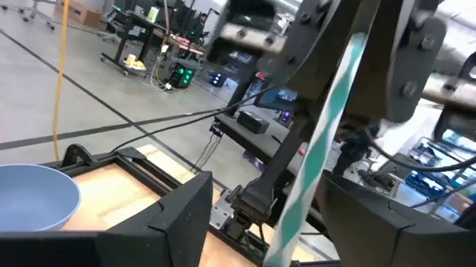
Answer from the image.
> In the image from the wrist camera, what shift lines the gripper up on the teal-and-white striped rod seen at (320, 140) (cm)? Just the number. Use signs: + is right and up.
(+2.0, +2.3)
